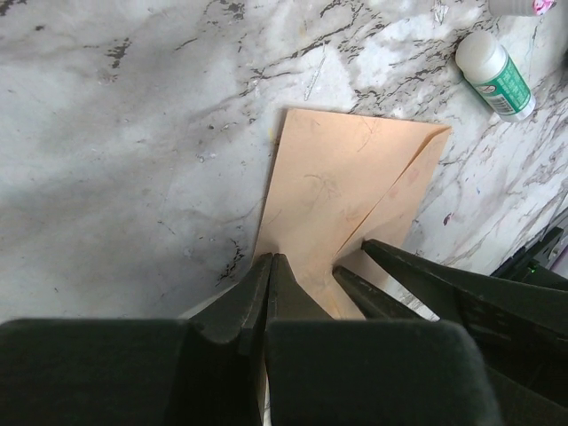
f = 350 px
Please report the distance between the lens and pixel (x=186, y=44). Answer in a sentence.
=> The camera is 95 mm from pixel (x=186, y=44).
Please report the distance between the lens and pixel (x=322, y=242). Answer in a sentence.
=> The camera is 170 mm from pixel (x=322, y=242).
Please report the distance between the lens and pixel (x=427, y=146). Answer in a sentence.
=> The camera is 187 mm from pixel (x=427, y=146).
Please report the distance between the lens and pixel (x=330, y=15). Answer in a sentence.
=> The camera is 117 mm from pixel (x=330, y=15).
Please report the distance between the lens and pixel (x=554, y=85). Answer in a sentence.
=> The camera is 252 mm from pixel (x=554, y=85).
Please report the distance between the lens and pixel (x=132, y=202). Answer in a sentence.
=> The camera is 106 mm from pixel (x=132, y=202).
